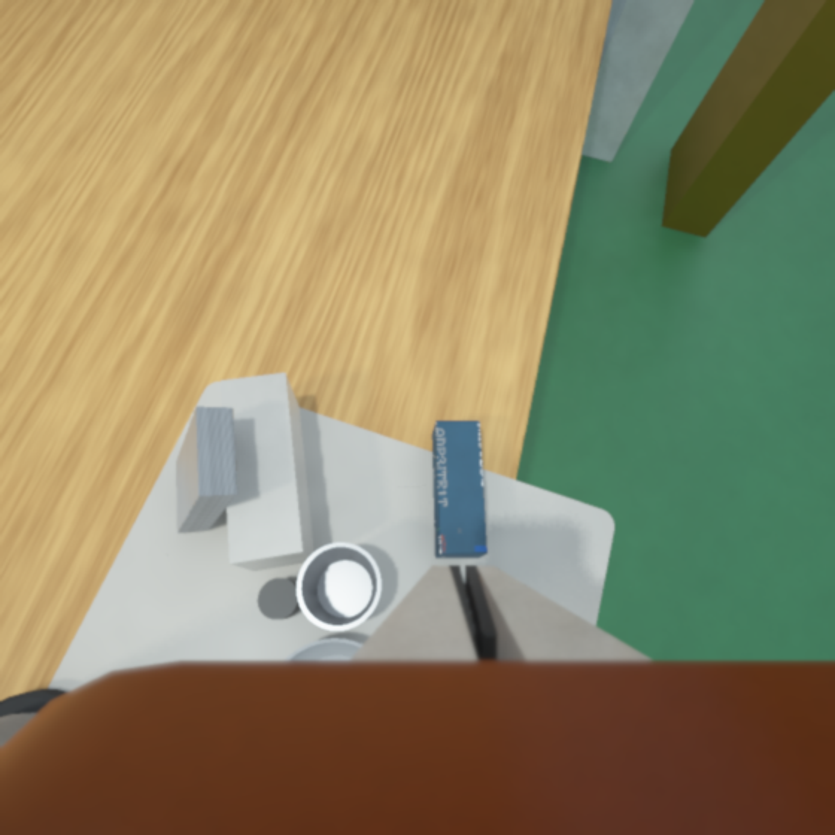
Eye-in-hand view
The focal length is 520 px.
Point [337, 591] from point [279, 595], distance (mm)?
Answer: 47
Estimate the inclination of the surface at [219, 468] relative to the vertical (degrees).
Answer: 65
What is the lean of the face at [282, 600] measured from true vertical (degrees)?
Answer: 90
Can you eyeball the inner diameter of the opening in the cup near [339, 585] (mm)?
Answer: 53
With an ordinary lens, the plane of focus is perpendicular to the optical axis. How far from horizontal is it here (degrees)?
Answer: 21
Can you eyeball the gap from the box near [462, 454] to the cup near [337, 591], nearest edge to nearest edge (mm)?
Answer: 50
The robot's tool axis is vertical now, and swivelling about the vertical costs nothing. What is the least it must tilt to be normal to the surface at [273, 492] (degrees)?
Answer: 0
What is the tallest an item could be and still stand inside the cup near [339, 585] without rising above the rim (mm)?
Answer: 58
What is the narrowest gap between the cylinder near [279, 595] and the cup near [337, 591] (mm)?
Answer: 7
